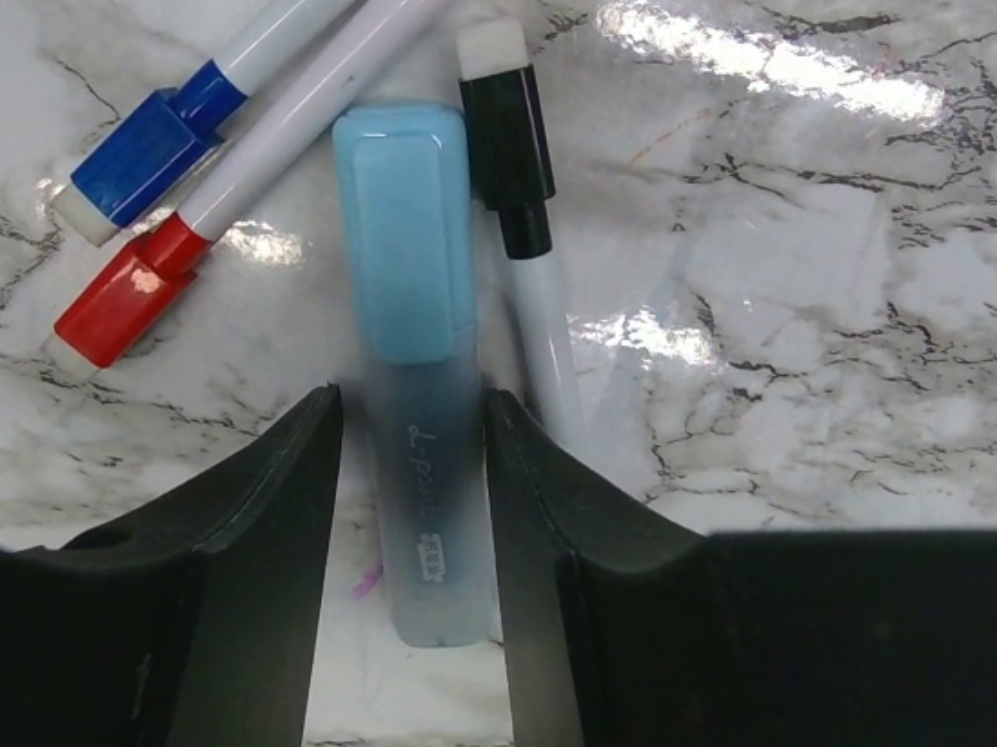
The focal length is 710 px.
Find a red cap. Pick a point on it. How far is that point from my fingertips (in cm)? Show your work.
Where the fingertips would meet: at (412, 409), depth ≈ 14.9 cm
Red cap: at (149, 275), depth ≈ 13.1 cm
Ahead = object depth - fingertip depth = 13.1 - 14.9 = -1.8 cm
Right of the fingertips ≈ -4.8 cm
Down from the fingertips ≈ -2.7 cm
Total distance = √(ahead² + right² + down²) = √((-1.8)² + (-4.8)² + (-2.7)²) = 5.8 cm
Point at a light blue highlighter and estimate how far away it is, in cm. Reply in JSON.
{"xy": [404, 164], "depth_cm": 11.7}
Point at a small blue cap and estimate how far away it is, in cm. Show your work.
Pixel: (144, 157)
Opposite edges: (95, 204), (226, 81)
Size in pixels = √((226 - 95)² + (204 - 81)²) = 180 px
Physical size ≈ 3.2 cm
Depth = focal length · physical size / size in pixels = 710 · 3.2 / 180 = 12.6 cm
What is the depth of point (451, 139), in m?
0.118
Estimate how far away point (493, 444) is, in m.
0.129
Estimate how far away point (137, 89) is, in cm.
13.0
